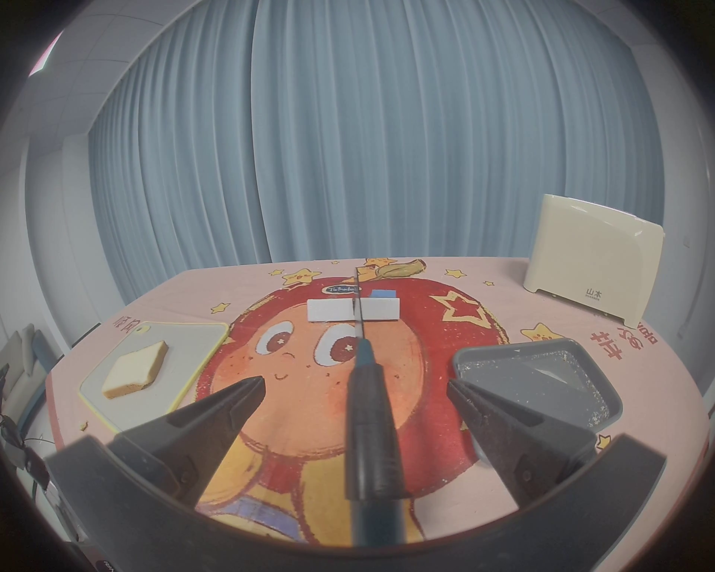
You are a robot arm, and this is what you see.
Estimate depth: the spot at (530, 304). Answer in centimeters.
22.8 cm
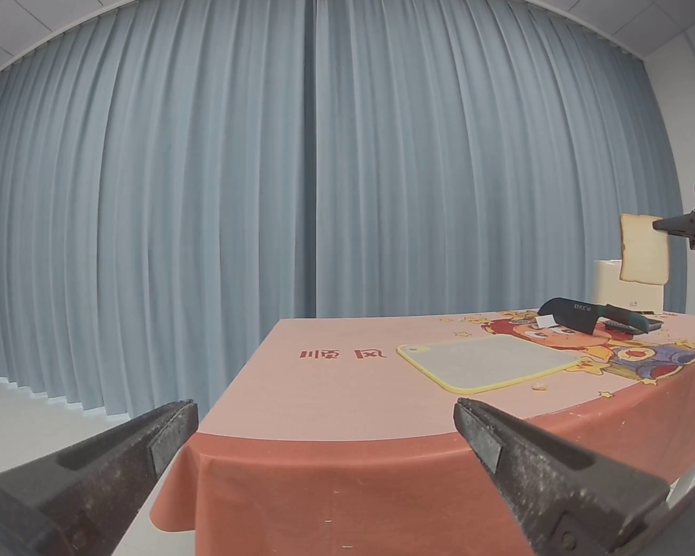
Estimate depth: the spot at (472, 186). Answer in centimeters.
131.3 cm
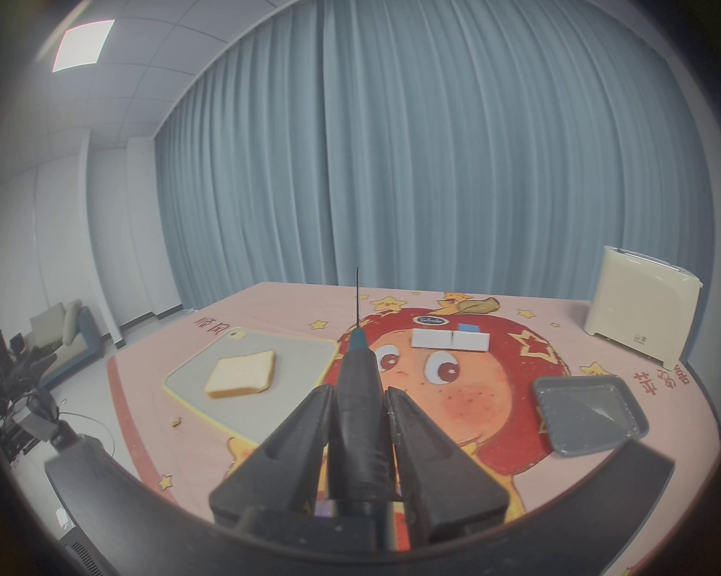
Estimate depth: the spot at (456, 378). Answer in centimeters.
22.0 cm
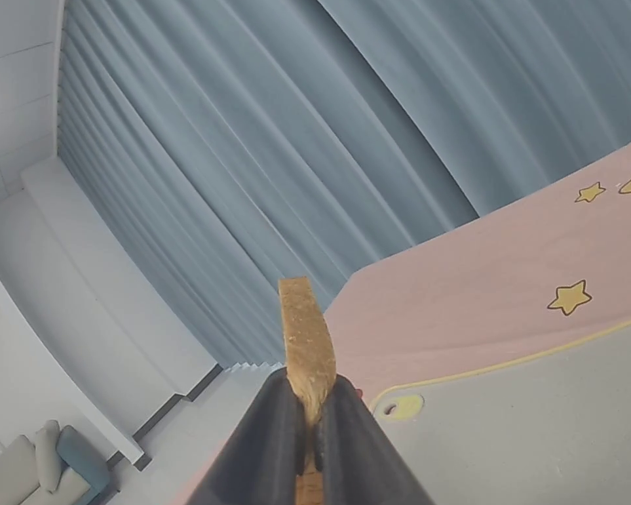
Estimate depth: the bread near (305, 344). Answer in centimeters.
9.6 cm
